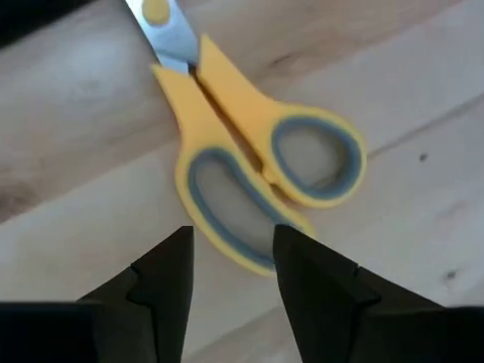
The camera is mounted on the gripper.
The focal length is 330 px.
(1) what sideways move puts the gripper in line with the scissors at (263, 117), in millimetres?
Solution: right 13 mm
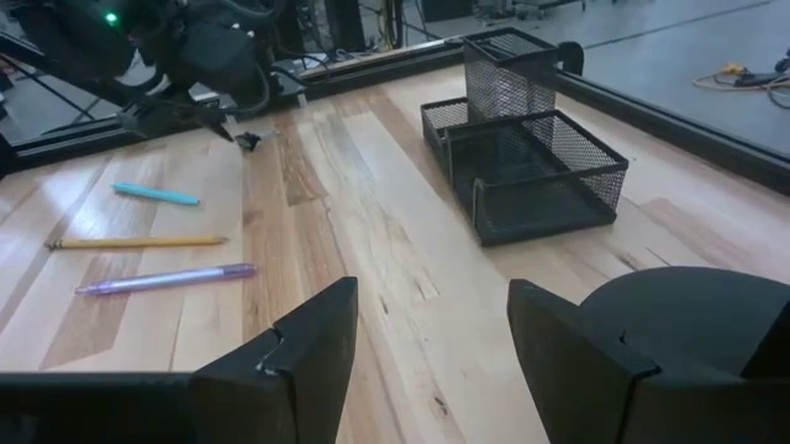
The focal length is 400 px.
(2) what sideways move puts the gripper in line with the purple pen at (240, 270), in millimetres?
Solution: left 131 mm
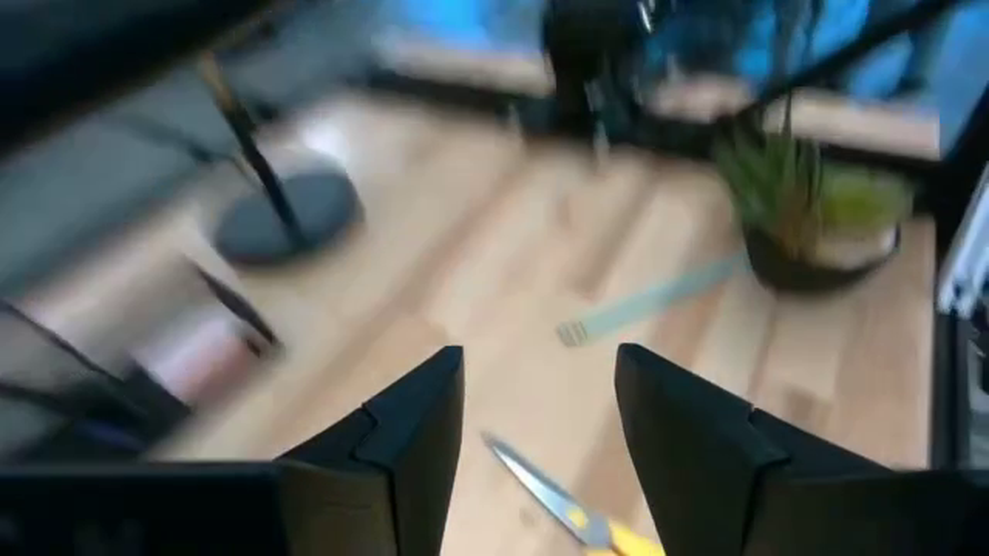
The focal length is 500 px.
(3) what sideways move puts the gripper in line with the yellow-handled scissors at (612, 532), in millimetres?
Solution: right 56 mm
